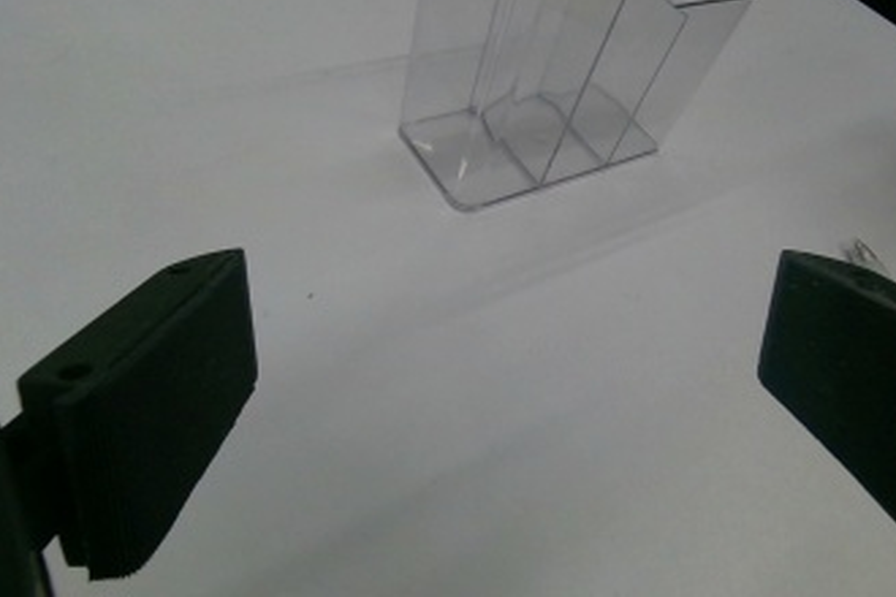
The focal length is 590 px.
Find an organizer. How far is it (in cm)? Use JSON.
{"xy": [571, 33], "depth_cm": 19.4}
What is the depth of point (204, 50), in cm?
27.8
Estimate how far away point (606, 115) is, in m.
0.248
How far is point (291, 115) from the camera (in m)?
0.264
